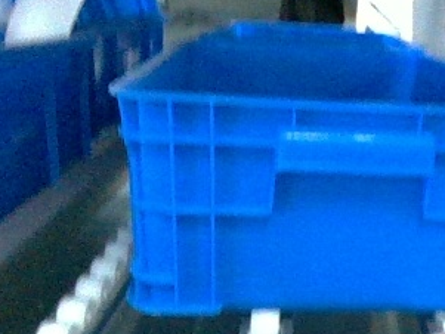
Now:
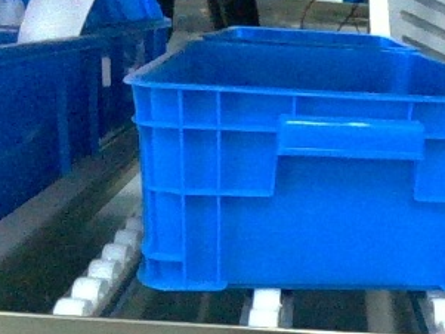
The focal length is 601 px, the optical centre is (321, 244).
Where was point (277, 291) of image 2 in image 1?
[276, 313]
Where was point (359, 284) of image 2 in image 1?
[364, 306]
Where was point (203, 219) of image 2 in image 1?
[196, 239]
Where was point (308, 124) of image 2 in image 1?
[309, 138]
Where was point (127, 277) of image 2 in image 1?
[117, 297]
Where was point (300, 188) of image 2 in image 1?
[301, 205]
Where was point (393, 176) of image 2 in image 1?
[401, 192]
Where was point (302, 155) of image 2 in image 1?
[302, 171]
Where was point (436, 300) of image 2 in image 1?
out of view
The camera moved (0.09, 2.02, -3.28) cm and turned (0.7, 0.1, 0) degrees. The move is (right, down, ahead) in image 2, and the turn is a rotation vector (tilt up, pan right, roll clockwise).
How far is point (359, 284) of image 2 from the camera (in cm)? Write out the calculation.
Match in image 1: (364, 306)
Lens distortion: small
With the camera's turn undone = (364, 306) rotated by (-0.7, -0.1, 0) degrees = (363, 313)
Parallax in y = 313 - 284 = 29 px
Pixels from centre = 313 - 244 = 69 px
Depth = (focal length * move down - pixels from centre * move ahead) / parallax = (601 * 2.02 - 69 * (-3.28)) / 29 = (1214.02 - (-226.32)) / 29 = 1440.34 / 29 = 49.7 cm
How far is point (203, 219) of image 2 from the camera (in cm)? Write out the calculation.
Match in image 1: (196, 239)
Lens distortion: small
With the camera's turn undone = (196, 239) rotated by (-0.7, -0.1, 0) degrees = (195, 246)
Parallax in y = 246 - 219 = 27 px
Pixels from centre = 246 - 244 = 2 px
Depth = (focal length * move down - pixels from centre * move ahead) / parallax = (601 * 2.02 - 2 * (-3.28)) / 27 = (1214.02 - (-6.56)) / 27 = 1220.58 / 27 = 45.2 cm
